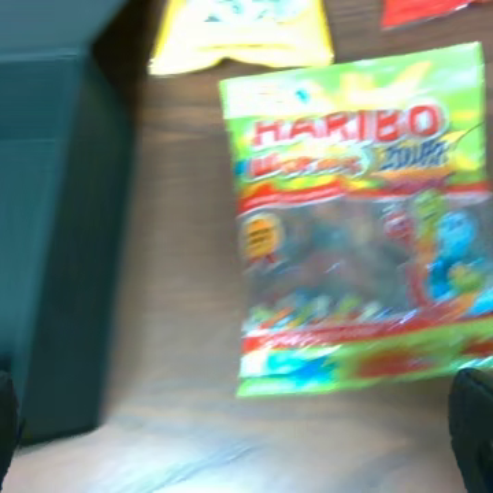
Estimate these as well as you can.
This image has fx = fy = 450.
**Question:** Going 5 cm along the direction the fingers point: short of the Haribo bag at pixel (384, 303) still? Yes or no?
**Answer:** Yes.

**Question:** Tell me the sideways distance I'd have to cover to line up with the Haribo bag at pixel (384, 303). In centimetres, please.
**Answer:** Right by 7.8 cm.

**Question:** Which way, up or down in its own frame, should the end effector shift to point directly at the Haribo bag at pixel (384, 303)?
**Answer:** Down.

